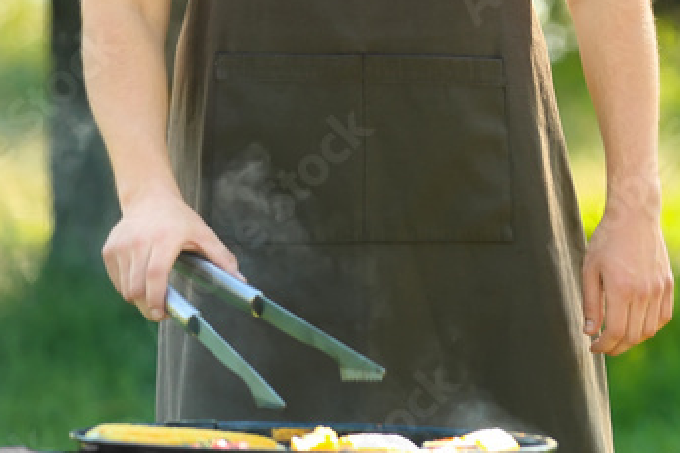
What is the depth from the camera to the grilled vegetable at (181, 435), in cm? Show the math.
Edge pixels: (84, 432), (278, 442)
Actual size across the line of sight ≈ 20.5 cm
Apparent size = √((278 - 84)² + (442 - 432)²) = 194 px
Focal length ≈ 4560 px
Depth = focal length × actual size / apparent size = 4560 × 20.5 / 194 = 481.9 cm
